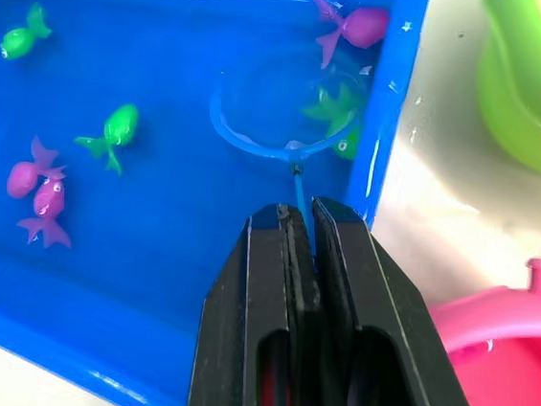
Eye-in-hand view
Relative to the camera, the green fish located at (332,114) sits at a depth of 17.8cm.
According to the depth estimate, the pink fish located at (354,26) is 17.0cm from the camera.
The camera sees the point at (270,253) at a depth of 6.8cm.
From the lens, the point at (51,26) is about 23.3cm away.
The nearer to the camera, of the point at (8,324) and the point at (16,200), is the point at (8,324).
